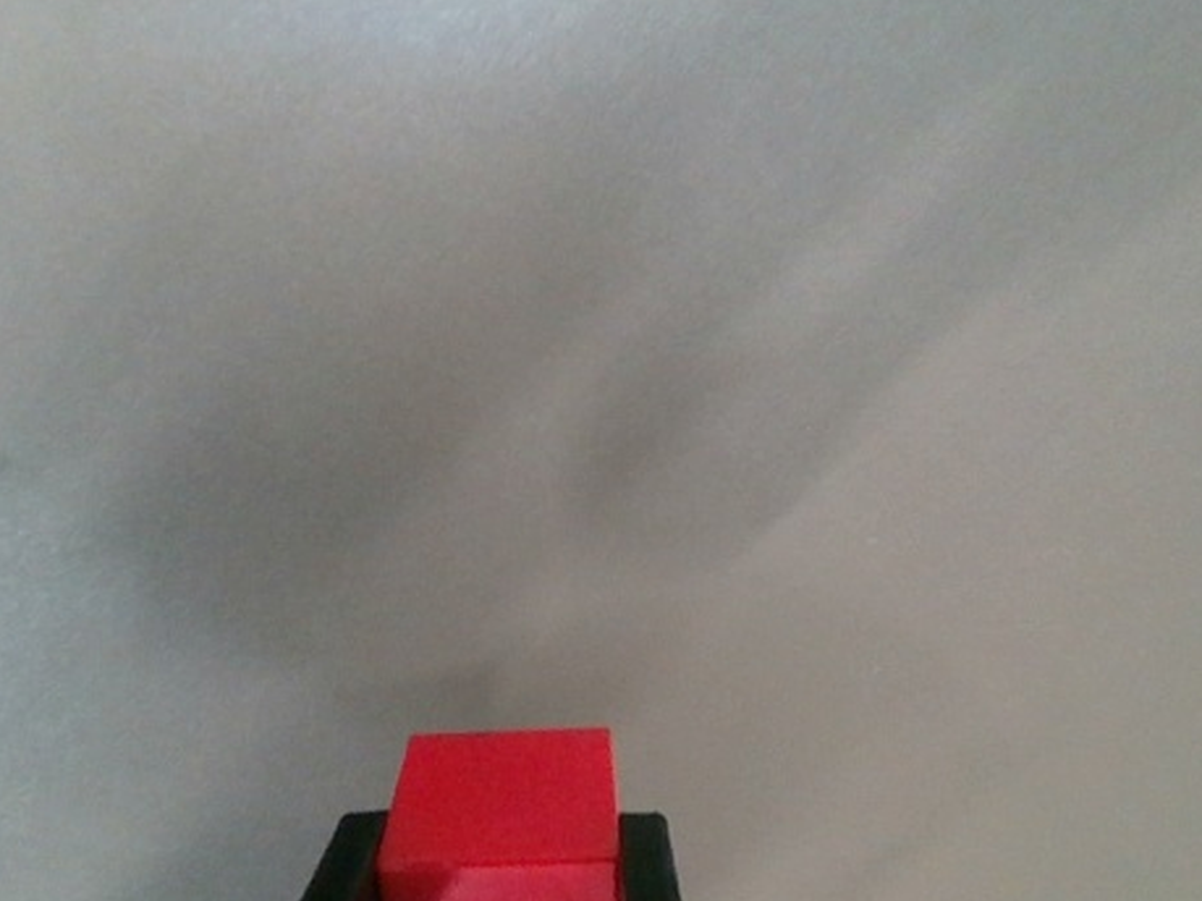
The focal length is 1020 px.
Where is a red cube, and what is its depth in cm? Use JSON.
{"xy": [501, 839], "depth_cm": 14.6}
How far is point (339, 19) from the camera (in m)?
0.184
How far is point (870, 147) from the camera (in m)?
0.205
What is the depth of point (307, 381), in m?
0.209
